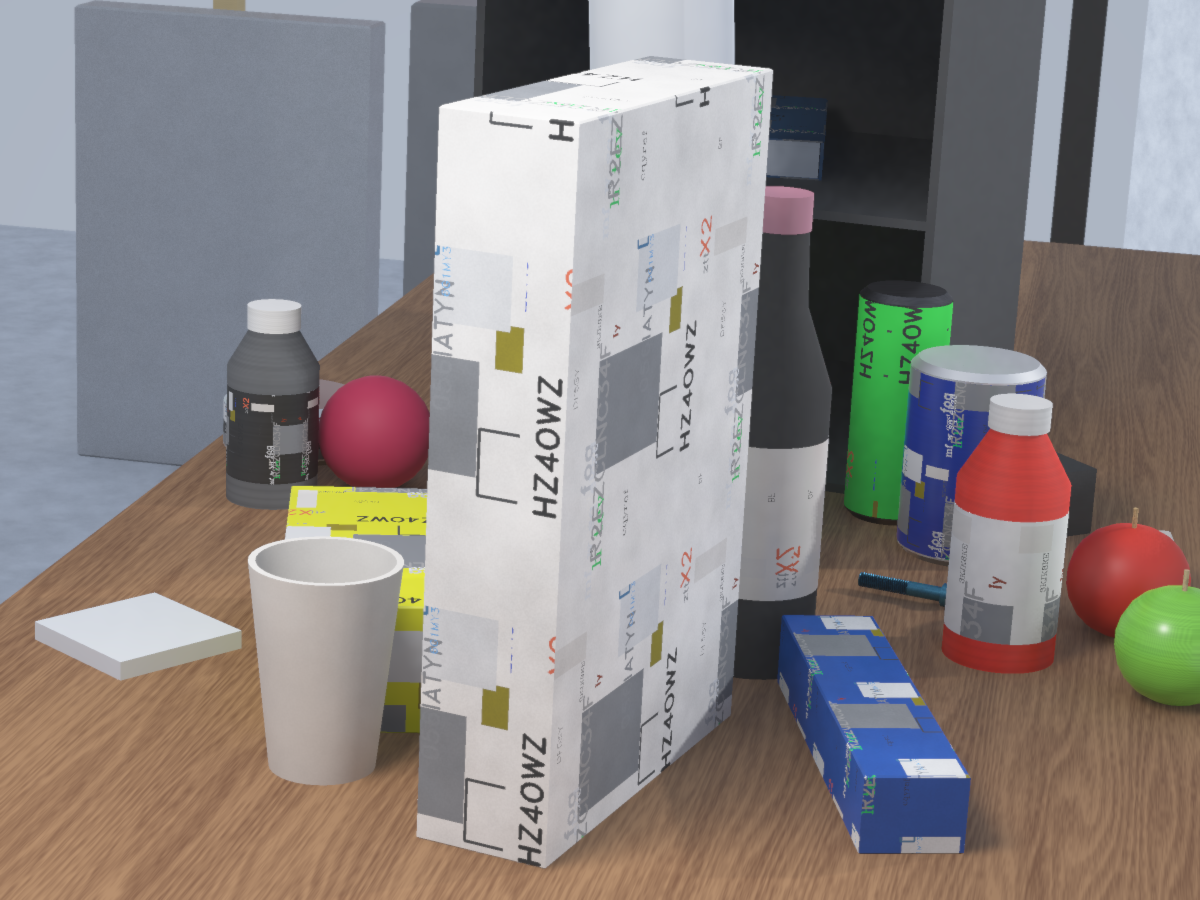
Query: Tell me the distance between the camera and the box seen at x=585, y=442. (Unit: m) No need to be exact.
Result: 1.0 m
Query: Quick sanity check: the bottle seen at x=1008, y=544 more than 2.8 m out from the camera? Reply YES or NO.
Result: NO
Query: Which one is deeper in the image, the can seen at x=885, y=388 or pixel x=598, y=563?
Result: the can seen at x=885, y=388
Query: the depth at pixel x=726, y=397, in m? No need to be exact.
Result: 1.1 m
Query: Where along the depth axis is pixel x=260, y=541, counting from the camera, in m? No need to be exact.
Result: 1.4 m
Query: Can you tell if pixel x=674, y=172 is closer to the camera than pixel x=851, y=199? Reply YES or NO.
Result: YES
